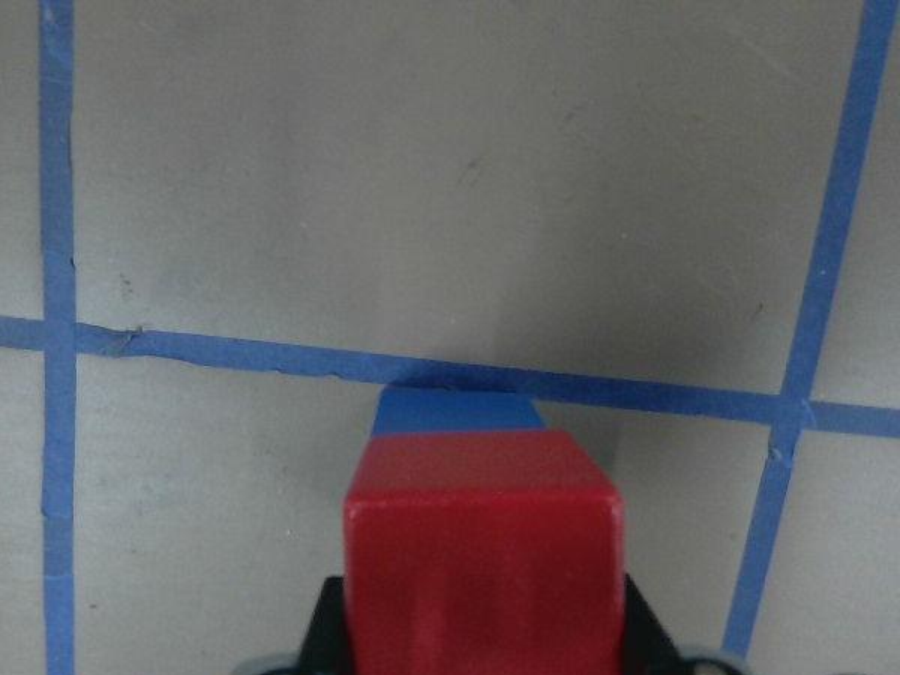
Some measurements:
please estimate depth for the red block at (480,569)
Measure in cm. In this image, the depth of the red block at (480,569) is roughly 13.2 centimetres.
